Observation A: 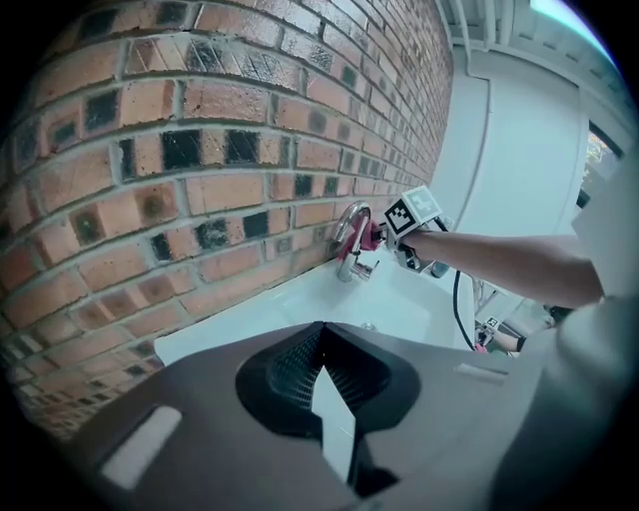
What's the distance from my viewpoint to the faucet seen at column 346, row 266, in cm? Approximately 42.0 cm.
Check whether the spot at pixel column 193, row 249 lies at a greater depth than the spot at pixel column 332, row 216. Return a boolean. False
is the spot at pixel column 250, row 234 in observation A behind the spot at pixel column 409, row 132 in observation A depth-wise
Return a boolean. False
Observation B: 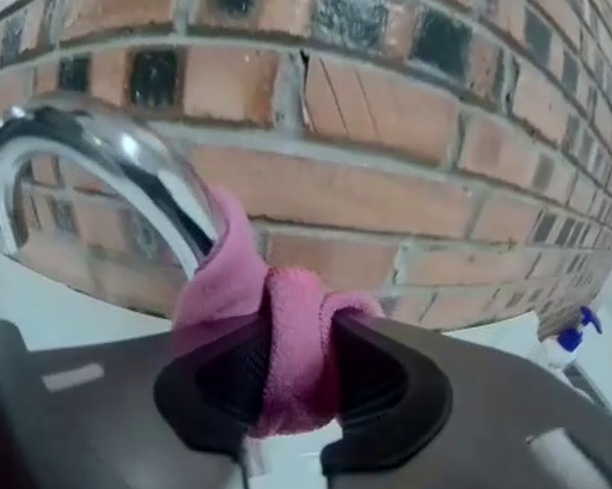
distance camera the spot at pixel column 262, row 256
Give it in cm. Approximately 16.6 cm.
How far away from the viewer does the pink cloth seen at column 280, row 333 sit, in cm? Approximately 6.9 cm.
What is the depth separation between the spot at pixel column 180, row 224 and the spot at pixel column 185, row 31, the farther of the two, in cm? Approximately 2.1 cm.
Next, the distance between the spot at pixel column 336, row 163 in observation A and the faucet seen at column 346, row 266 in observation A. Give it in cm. Approximately 26.7 cm.
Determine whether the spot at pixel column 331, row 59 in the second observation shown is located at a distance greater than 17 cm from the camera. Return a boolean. False
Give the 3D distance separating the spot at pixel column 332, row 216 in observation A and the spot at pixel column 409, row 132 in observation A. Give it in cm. Approximately 50.4 cm.
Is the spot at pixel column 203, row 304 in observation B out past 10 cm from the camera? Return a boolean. False
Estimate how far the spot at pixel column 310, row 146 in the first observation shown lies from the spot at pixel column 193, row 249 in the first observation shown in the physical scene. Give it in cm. Approximately 24.8 cm.
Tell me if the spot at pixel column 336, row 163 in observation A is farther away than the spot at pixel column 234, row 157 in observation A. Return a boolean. True
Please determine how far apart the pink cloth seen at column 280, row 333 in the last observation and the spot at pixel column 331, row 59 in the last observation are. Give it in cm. Approximately 13.8 cm.
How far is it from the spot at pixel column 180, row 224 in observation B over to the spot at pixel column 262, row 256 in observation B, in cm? Approximately 11.2 cm.
